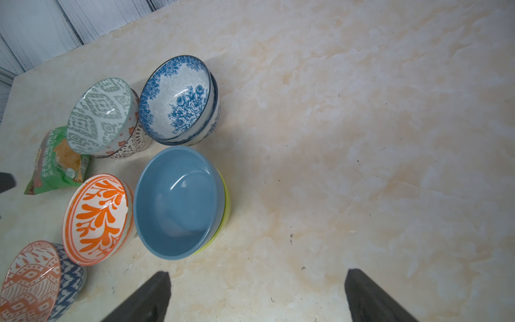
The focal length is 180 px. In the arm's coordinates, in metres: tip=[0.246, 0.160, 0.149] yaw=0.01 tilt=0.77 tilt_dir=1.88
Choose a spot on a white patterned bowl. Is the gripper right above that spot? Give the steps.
White patterned bowl: at (131, 145)
Spot straight below the gripper: (286, 241)
Gap right in the image ≈ -0.224 m
Gap up in the image ≈ 0.124 m
Image right, in the arm's axes = (cos(yaw), sin(yaw)) = (cos(0.01), sin(0.01)) = (1.000, 0.010)
Image up, in the arm's axes = (-sin(yaw), cos(yaw)) = (-0.010, 1.000)
Move = gap right * image right + gap up * image up = -0.224 * (1.000, 0.010) + 0.124 * (-0.010, 1.000) = (-0.225, 0.122) m
Target = tip + move = (0.246, 0.160) + (-0.225, 0.122) = (0.021, 0.282) m
Distance to move = sqrt((-0.225)^2 + 0.122^2) = 0.256 m
Lined up (within 0.02 m)? 0.256 >= 0.02, so no
